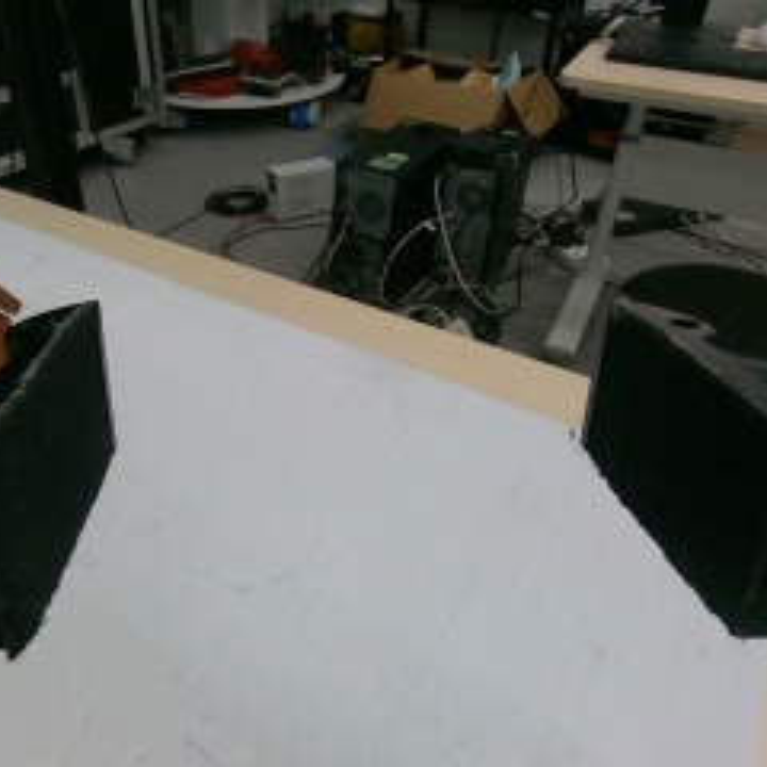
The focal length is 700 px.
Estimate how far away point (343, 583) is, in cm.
32.6
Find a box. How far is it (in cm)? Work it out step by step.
Pixel: (433, 87)
Edge pixels: (373, 89), (558, 97)
Span in pixels = √((558 - 373)² + (97 - 89)²) = 185 px
Actual span ≈ 66.5 cm
Depth = focal length · actual span / span in pixels = 700 · 66.5 / 185 = 251.6 cm
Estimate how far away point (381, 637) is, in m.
0.303
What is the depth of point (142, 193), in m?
2.361
